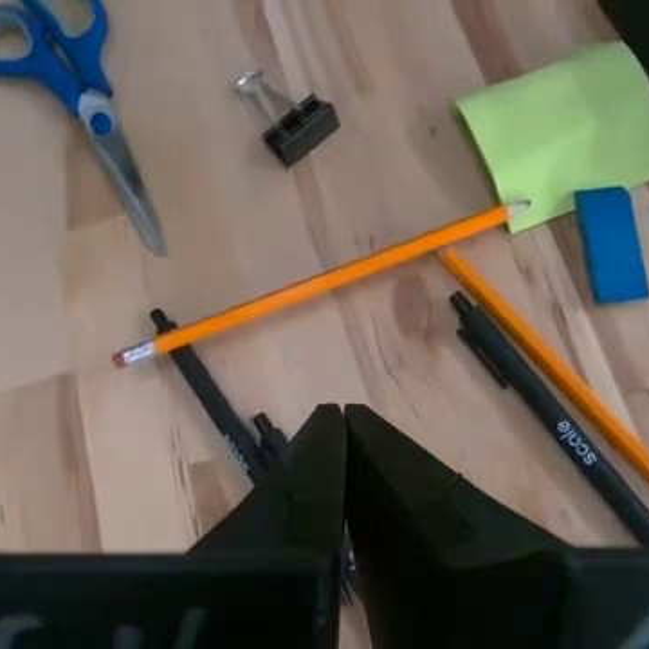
- Given the small blue block at (615, 242), is the black clip left or right of it in the image?
(1) right
(2) left
- 2
- quick one: in the image, would the black clip go down or up to get to the small blue block at (615, 242)?
(1) down
(2) up
- 1
- Is a gripper opening of 5 cm too small to fit around the small blue block at (615, 242)?
(1) No
(2) Yes
- 1
